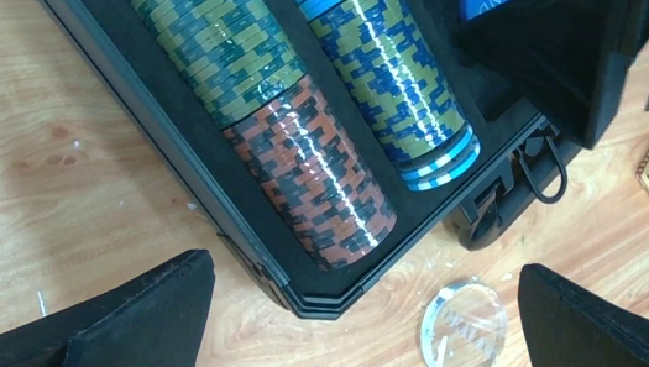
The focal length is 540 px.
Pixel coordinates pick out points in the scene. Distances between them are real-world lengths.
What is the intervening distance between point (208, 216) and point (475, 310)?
16.5 cm

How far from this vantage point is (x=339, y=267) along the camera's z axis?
0.204 metres

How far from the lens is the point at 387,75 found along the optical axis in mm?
204

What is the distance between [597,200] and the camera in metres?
0.355

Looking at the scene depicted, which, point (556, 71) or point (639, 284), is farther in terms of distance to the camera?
point (639, 284)

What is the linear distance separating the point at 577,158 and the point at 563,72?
0.166 m

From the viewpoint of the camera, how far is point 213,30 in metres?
0.175

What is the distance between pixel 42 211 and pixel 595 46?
21.5cm

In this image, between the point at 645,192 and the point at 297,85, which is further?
the point at 645,192

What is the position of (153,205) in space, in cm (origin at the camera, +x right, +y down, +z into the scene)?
(-7.2, 1.0, 23.2)

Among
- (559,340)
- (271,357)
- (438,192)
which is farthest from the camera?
(271,357)

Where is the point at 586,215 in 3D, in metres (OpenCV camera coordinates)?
(0.179, 0.022, 0.350)

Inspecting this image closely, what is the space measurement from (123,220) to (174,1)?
9.7 centimetres

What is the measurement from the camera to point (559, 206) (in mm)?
338

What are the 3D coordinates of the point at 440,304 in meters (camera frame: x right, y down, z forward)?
(0.065, 0.067, 0.290)

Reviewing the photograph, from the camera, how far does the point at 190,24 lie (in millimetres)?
174

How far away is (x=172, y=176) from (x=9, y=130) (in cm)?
6.1

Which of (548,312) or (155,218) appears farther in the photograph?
(155,218)

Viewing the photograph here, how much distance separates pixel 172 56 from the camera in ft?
0.599

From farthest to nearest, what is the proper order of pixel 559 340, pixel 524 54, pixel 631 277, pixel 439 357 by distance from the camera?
pixel 631 277 > pixel 439 357 > pixel 524 54 > pixel 559 340

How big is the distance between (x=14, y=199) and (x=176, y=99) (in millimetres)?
80

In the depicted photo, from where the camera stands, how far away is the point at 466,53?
24.0cm

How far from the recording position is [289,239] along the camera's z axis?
206mm
